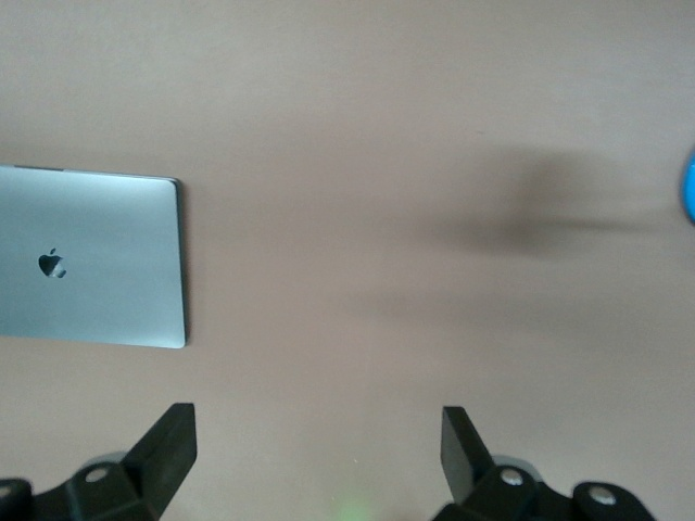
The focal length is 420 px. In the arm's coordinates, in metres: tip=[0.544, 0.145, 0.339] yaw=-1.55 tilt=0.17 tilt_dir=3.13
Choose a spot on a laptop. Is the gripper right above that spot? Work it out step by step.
Laptop: at (92, 271)
Spot straight below the gripper: (339, 231)
Gap right in the picture ≈ -0.293 m
Gap up in the picture ≈ -0.045 m
Picture right, in the arm's axes = (cos(yaw), sin(yaw)) = (cos(-1.55), sin(-1.55)) = (0.021, -1.000)
Picture up, in the arm's axes = (-sin(yaw), cos(yaw)) = (1.000, 0.021)
Move = gap right × picture right + gap up × picture up = -0.293 × (0.021, -1.000) + (-0.045) × (1.000, 0.021) = (-0.051, 0.292) m
Target = tip + move = (0.544, 0.145) + (-0.051, 0.292) = (0.493, 0.437) m
Length of the move = √((-0.051)² + 0.292²) = 0.296 m
Lined up (within 0.02 m)? 0.296 ≥ 0.02, so no
